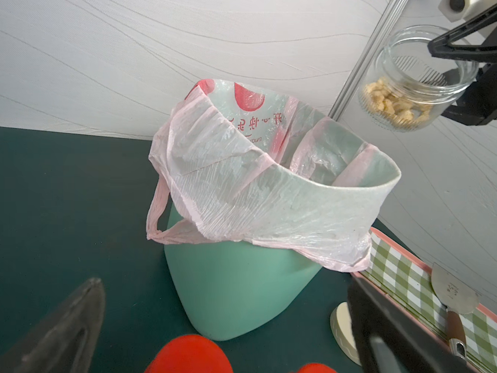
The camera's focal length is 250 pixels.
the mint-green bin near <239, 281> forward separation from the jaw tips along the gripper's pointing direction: 0.109 meters
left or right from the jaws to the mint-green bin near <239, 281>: right
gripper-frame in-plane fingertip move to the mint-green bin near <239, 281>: right by 0.016 meters, down by 0.135 meters
